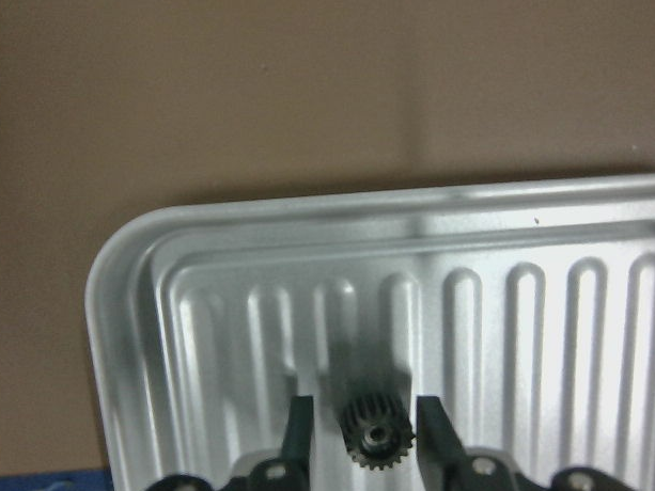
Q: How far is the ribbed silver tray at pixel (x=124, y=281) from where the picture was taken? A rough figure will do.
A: About 15cm
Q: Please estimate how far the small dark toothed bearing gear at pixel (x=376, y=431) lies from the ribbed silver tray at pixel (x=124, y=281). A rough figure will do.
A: About 8cm
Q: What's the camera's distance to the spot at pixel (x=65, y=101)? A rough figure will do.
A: About 14cm
